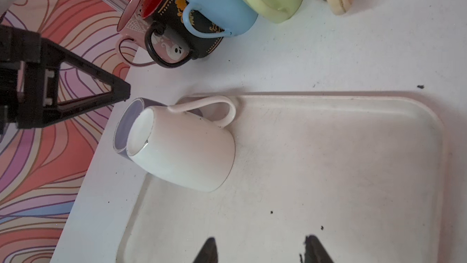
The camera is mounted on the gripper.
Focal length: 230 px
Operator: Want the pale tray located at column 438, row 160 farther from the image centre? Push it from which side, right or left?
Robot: left
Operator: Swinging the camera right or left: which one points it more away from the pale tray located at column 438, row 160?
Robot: left
